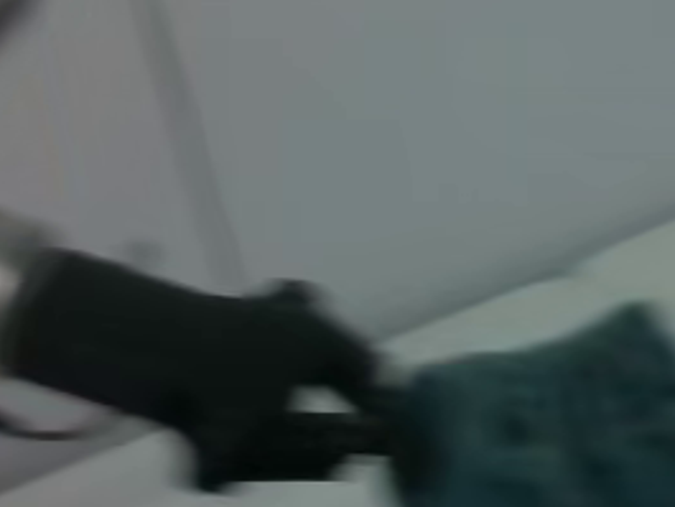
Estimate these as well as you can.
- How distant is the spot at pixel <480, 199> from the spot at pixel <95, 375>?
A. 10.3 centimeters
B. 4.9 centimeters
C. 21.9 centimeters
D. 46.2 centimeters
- D
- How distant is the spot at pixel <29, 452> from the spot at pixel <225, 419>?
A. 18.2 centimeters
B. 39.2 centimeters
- B
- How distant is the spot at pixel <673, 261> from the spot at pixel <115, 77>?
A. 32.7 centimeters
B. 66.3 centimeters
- A
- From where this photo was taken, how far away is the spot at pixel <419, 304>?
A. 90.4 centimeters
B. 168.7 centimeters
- A
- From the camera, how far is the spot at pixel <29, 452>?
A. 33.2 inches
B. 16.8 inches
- A
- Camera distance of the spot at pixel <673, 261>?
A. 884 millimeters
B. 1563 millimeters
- A
